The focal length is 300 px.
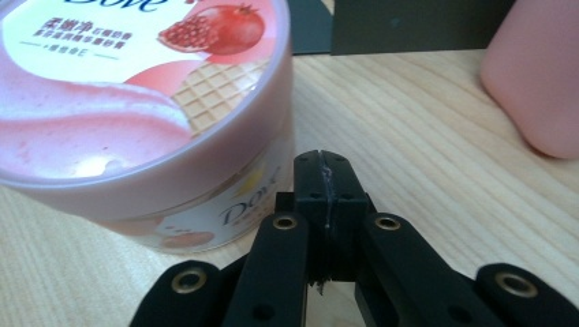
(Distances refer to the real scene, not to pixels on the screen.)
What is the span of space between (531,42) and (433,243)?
9.0cm

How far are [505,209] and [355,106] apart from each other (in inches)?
3.17

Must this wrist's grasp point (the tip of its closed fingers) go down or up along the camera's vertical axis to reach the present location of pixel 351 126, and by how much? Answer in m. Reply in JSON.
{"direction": "up", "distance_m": 0.025}

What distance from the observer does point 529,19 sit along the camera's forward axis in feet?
0.386

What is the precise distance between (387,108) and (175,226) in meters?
0.116

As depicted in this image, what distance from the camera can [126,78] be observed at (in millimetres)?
76

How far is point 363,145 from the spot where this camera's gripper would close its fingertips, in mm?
44

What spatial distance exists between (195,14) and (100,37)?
0.028 m

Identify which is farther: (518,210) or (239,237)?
(518,210)

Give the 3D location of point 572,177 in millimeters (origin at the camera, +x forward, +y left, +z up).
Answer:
(129, -124, -6)

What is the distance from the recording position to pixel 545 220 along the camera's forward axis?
0.121m

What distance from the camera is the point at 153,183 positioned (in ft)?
0.220

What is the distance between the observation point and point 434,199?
128 millimetres

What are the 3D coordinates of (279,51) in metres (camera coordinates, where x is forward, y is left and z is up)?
(0.077, 0.003, 0.029)

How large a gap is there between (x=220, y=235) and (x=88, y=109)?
59 millimetres

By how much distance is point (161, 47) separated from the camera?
0.081 m

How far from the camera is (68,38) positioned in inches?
3.30

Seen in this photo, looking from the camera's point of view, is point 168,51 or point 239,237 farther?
point 239,237

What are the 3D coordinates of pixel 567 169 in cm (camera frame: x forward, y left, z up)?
(13.1, -12.3, -0.3)

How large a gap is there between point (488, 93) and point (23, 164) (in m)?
0.188

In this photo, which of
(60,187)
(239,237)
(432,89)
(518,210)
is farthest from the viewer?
(432,89)

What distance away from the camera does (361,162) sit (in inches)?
5.44

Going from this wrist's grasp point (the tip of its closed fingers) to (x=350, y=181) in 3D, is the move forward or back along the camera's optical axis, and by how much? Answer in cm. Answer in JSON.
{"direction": "back", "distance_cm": 2.9}

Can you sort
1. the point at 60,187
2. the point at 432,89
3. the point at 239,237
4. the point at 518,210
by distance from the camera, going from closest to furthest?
the point at 60,187, the point at 239,237, the point at 518,210, the point at 432,89

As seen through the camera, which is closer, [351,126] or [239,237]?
[239,237]

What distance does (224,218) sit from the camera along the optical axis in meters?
0.098

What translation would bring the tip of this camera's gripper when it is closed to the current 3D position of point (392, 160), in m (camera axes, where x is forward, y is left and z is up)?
(0.025, -0.039, 0.008)
